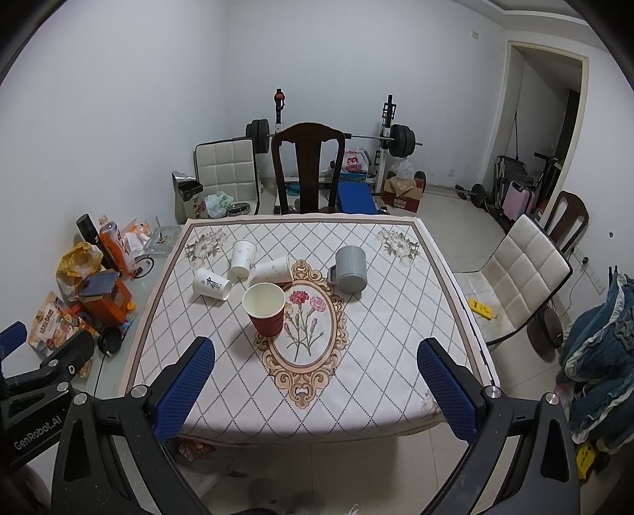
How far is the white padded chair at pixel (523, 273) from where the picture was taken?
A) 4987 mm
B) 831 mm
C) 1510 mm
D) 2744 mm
B

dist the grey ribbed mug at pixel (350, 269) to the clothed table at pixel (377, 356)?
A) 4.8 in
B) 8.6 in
B

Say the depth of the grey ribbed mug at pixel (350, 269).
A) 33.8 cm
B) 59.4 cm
B

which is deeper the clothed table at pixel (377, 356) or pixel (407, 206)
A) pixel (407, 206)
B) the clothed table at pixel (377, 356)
A

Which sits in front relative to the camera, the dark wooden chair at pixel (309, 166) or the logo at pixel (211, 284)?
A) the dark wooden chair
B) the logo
B

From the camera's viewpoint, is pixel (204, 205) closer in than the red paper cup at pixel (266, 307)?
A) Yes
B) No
B

